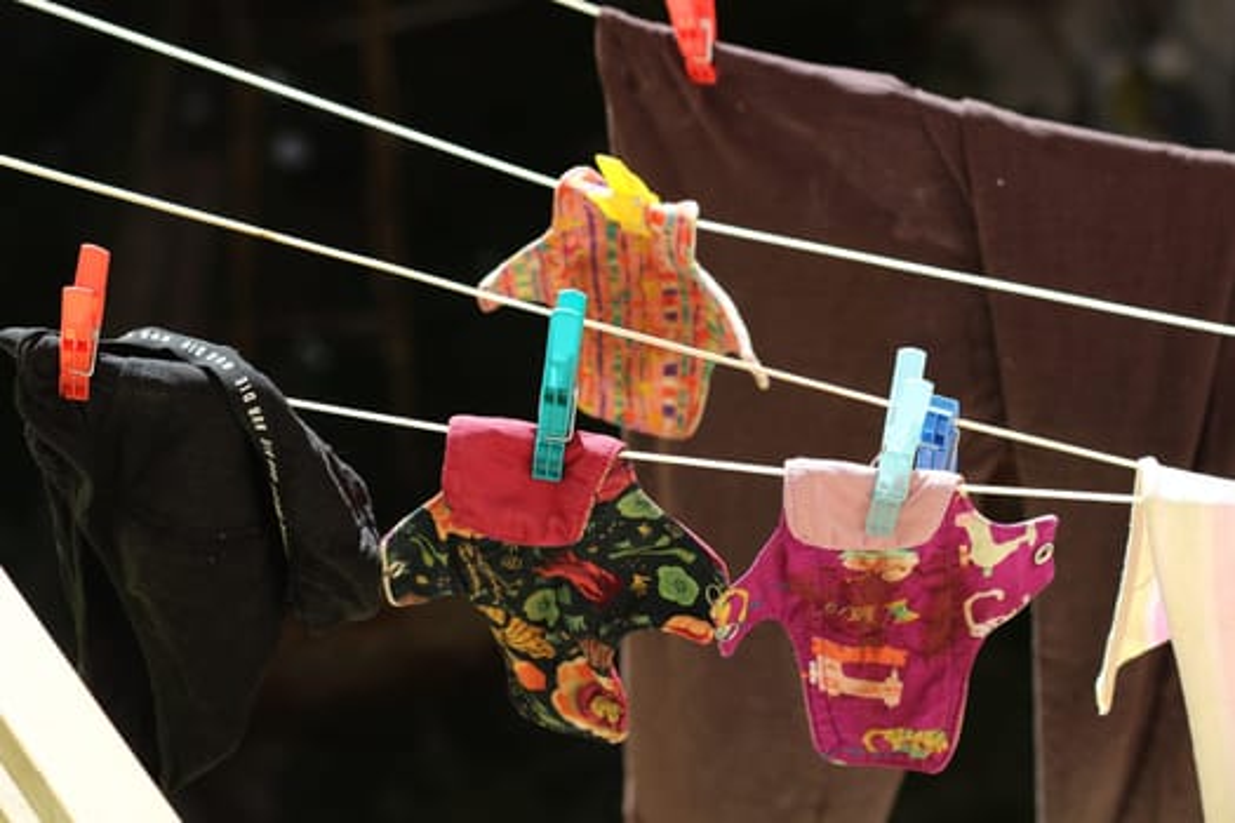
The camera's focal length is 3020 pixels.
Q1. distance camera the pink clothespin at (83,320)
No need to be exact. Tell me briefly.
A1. Roughly 1.2 m from the viewpoint.

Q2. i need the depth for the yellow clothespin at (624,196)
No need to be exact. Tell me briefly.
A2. 1.3 m from the camera.

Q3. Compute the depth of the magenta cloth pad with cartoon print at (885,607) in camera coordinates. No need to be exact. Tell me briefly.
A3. Maybe 1.3 m.

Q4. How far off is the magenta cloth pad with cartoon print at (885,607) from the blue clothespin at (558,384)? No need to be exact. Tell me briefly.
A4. Close to 0.2 m.

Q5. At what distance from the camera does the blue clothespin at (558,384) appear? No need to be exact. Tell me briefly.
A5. Somewhere near 1.2 m.

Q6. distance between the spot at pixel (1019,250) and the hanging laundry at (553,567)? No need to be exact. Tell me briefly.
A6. About 0.3 m, straight-line.

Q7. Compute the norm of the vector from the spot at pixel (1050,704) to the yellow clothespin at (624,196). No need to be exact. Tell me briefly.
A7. About 0.4 m apart.

